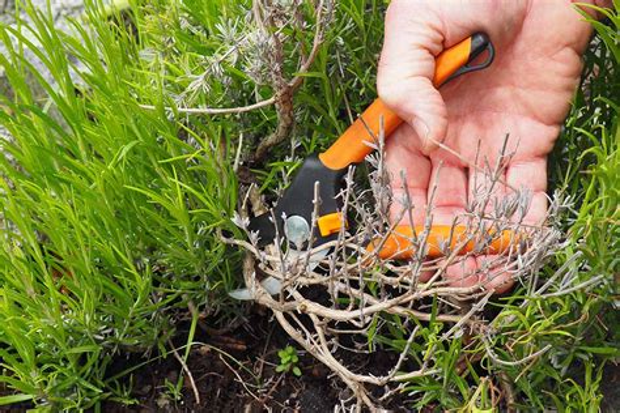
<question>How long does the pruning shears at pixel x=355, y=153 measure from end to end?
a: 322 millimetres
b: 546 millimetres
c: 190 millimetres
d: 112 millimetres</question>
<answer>c</answer>
